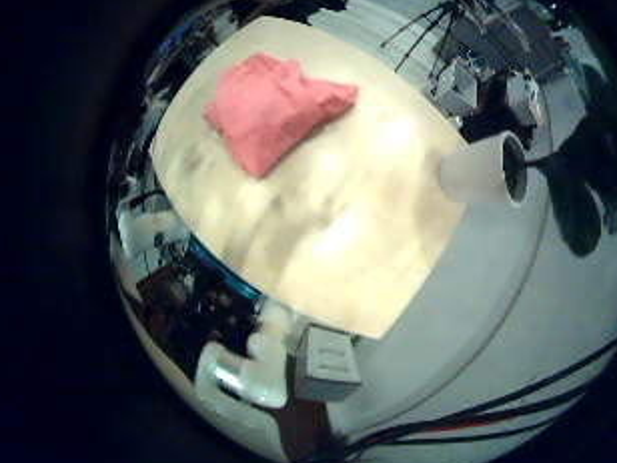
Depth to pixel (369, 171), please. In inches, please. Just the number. 13.2
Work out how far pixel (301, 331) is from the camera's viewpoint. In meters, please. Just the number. 1.420
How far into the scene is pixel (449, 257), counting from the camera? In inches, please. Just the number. 25.4
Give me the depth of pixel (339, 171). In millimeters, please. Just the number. 348
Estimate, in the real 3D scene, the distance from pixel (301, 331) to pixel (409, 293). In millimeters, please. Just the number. 1351
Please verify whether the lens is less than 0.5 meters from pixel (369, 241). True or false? true
